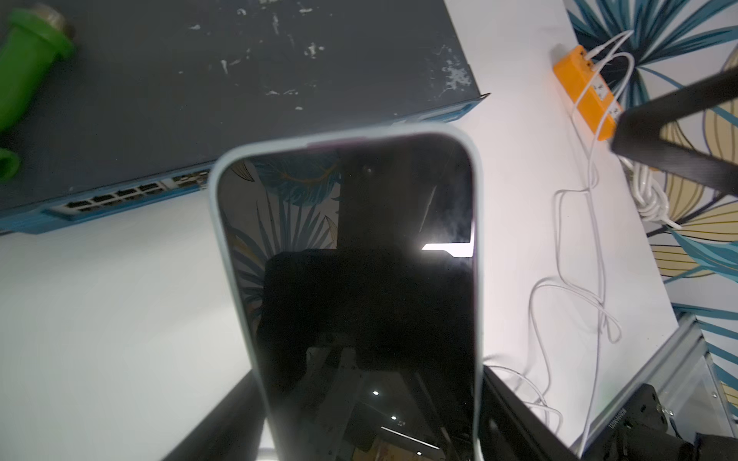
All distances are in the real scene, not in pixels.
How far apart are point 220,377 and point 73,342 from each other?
0.104 m

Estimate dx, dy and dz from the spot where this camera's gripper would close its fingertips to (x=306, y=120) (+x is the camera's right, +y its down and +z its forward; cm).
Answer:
(-5.7, -14.3, 14.0)

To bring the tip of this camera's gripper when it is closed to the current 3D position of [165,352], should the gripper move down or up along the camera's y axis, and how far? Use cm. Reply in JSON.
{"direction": "down", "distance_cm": 4.2}

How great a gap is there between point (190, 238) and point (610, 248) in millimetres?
608

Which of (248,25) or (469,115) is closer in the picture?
(248,25)

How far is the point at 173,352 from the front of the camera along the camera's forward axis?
209mm

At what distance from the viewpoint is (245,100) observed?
0.717 ft

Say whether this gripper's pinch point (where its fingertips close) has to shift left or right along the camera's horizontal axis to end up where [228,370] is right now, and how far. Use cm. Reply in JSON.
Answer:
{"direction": "left", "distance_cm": 12.0}

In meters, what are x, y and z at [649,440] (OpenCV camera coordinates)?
(0.390, 0.275, 0.357)

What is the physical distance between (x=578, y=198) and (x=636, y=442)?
0.335 metres

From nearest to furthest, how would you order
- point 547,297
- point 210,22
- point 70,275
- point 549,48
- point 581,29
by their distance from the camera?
1. point 70,275
2. point 210,22
3. point 547,297
4. point 549,48
5. point 581,29

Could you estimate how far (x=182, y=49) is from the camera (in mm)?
206

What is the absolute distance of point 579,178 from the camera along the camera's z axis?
438 mm

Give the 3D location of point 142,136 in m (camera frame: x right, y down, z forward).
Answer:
(-0.165, -0.063, 0.188)

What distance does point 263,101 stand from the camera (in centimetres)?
22.4

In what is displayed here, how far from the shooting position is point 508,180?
377mm

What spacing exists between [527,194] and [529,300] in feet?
0.472

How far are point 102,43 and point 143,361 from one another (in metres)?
0.224

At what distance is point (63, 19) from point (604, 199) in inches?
27.04

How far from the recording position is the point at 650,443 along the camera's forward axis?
353 mm

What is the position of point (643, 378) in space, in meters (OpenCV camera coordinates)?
(0.447, 0.227, 0.418)

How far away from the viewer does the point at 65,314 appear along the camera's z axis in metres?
0.190

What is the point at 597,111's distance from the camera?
1.472ft

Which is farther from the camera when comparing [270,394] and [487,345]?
[487,345]

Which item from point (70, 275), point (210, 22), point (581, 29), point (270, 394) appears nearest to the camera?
point (270, 394)

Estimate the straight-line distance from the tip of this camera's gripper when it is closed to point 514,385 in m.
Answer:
0.323

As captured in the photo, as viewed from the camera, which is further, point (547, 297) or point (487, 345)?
point (547, 297)
